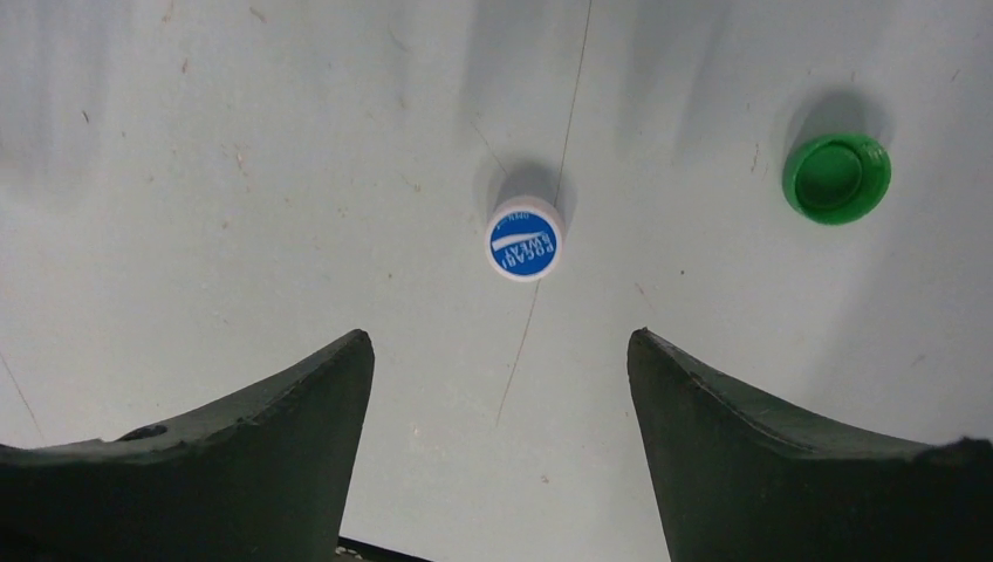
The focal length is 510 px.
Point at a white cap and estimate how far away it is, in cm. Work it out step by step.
Pixel: (526, 231)
Endpoints: (525, 196), (525, 281)
Span in pixels = 281 - 196 = 85 px
Physical span: about 3.1 cm
Depth = focal length * physical span / span in pixels = 510 * 3.1 / 85 = 18.6 cm
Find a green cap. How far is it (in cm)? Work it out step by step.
Pixel: (836, 172)
Endpoints: (837, 135), (837, 224)
Span in pixels = 224 - 135 = 89 px
Physical span: about 3.0 cm
Depth = focal length * physical span / span in pixels = 510 * 3.0 / 89 = 17.2 cm
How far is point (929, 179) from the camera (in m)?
0.174
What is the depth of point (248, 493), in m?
0.079
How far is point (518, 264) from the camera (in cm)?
18.7
